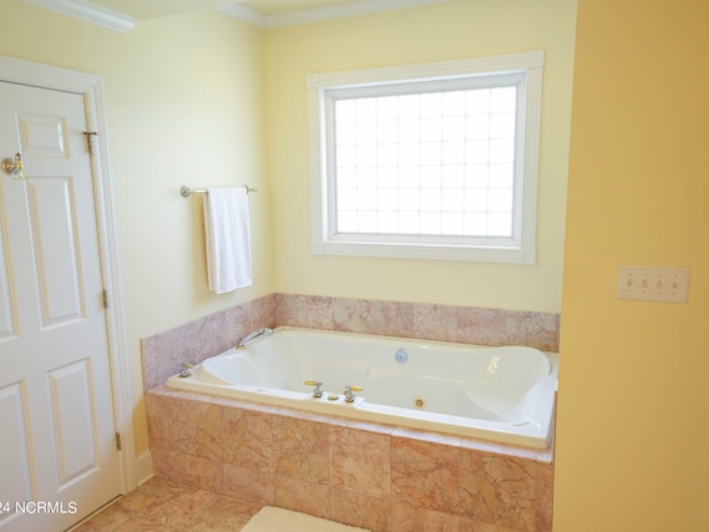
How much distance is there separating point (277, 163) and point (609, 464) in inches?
108

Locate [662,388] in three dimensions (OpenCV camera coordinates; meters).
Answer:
(1.02, 0.40, 1.63)

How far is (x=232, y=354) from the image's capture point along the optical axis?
10.0ft

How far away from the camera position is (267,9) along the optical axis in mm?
3273

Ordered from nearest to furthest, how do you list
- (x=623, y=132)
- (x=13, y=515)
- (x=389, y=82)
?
(x=623, y=132)
(x=13, y=515)
(x=389, y=82)

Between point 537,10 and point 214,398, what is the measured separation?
8.92 feet

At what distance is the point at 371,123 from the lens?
344 centimetres

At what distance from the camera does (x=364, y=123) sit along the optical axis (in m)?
3.45

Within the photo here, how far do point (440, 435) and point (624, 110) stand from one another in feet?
4.65

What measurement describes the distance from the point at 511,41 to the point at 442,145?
2.37 ft

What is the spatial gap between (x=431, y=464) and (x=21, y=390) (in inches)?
67.5

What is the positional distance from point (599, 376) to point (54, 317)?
7.24ft

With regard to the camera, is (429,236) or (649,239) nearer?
(649,239)

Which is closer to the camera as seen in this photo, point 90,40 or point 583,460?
point 583,460

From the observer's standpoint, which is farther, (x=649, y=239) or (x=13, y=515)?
(x=13, y=515)

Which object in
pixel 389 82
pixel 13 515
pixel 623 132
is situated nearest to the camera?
pixel 623 132

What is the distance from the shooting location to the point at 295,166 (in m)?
3.53

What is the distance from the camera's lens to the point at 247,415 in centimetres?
240

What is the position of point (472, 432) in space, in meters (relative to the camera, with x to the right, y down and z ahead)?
(0.50, 0.70, 2.09)

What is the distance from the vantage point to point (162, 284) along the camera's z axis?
272 cm

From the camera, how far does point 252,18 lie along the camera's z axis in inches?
130

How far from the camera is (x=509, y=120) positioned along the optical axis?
306 cm

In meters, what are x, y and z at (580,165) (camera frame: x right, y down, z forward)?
(0.74, -0.33, 1.62)
